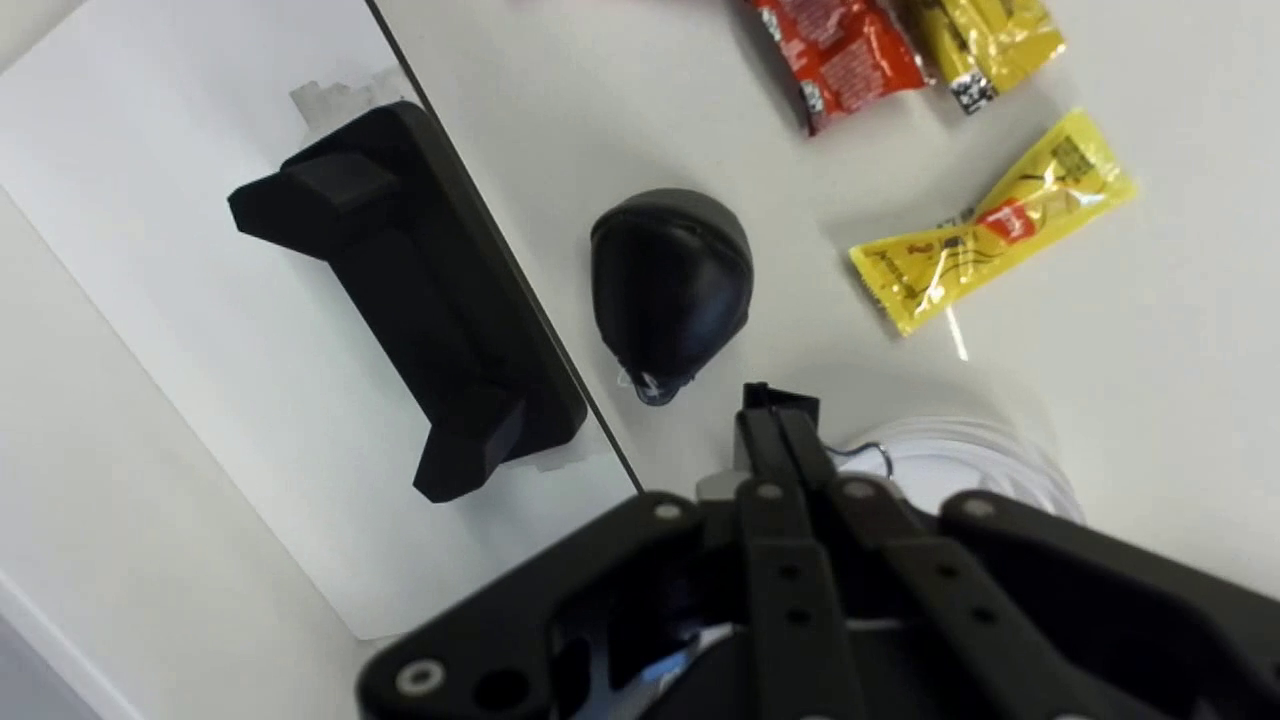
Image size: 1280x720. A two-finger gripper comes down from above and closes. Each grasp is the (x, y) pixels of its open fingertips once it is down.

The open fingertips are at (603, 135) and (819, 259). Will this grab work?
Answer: No

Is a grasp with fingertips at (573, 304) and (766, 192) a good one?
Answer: Yes

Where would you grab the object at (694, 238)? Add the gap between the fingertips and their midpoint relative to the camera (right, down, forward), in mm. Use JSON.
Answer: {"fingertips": [[563, 213], [776, 332]], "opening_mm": 77, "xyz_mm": [8, -29, 232]}

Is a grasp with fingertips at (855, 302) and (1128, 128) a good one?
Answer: Yes

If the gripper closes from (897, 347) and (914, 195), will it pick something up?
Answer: Yes

